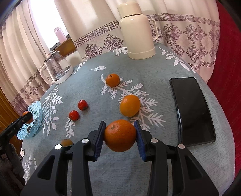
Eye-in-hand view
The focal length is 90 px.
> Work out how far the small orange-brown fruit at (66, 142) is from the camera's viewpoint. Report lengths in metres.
0.163m.
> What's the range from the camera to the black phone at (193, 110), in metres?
Its depth is about 0.132m.
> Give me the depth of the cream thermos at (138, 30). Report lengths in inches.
The camera is 10.2in from the cream thermos at (138, 30).
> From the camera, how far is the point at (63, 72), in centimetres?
The camera is 49.6cm from the point at (63, 72).
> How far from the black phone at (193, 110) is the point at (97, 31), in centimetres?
The distance is about 63.5cm.
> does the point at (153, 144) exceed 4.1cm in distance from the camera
Yes.
